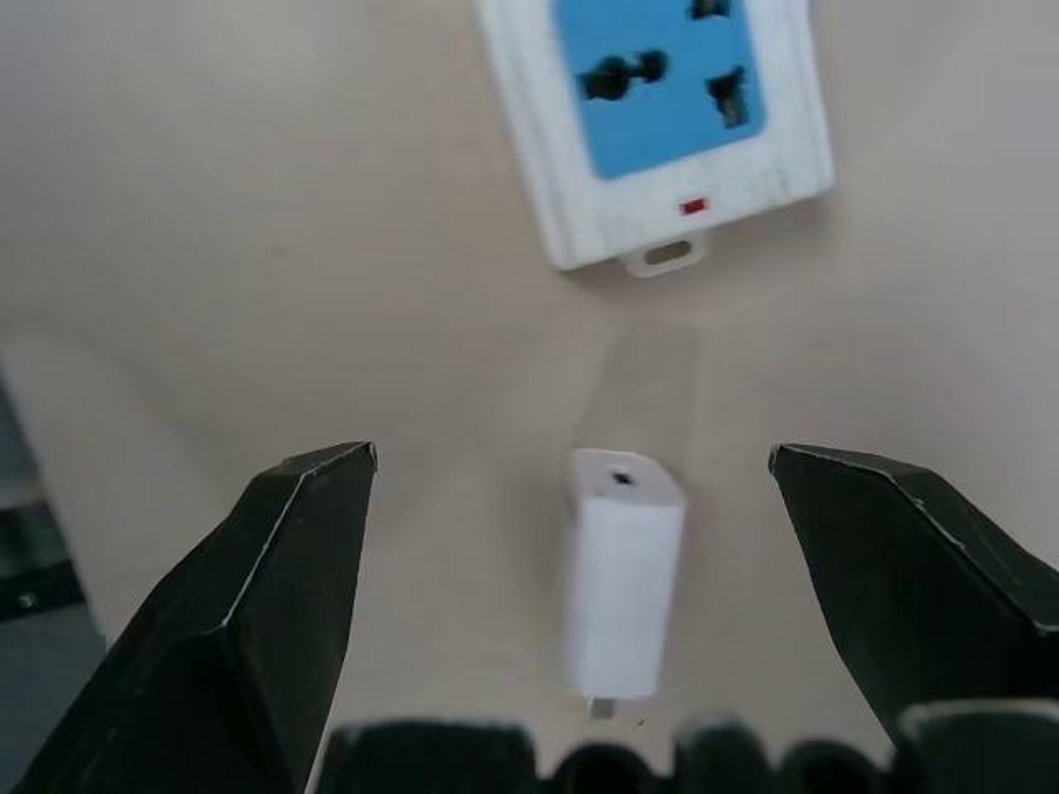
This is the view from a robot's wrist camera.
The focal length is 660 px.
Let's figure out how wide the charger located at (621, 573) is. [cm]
around 2.4 cm
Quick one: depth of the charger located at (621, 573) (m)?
around 0.145 m
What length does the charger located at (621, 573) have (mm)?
around 58 mm
